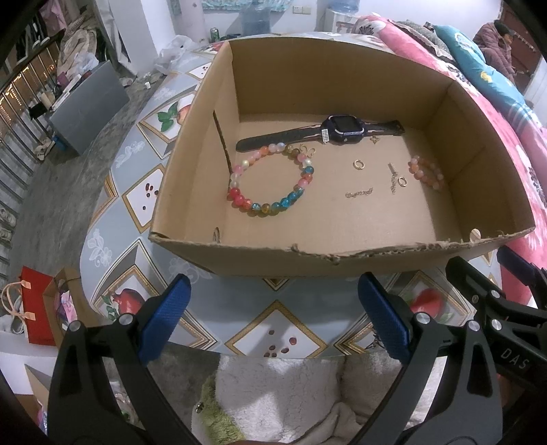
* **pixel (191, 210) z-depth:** 11.6 centimeters
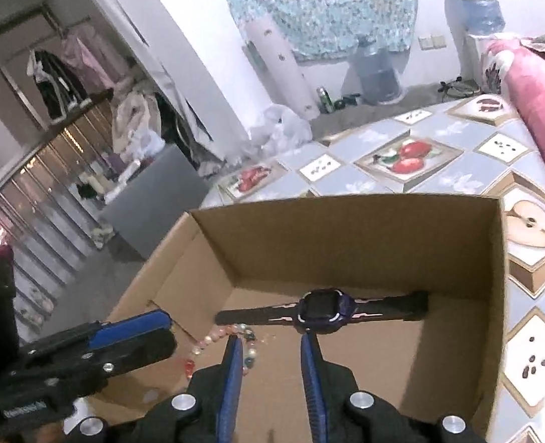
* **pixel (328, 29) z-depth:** 171.6 centimeters
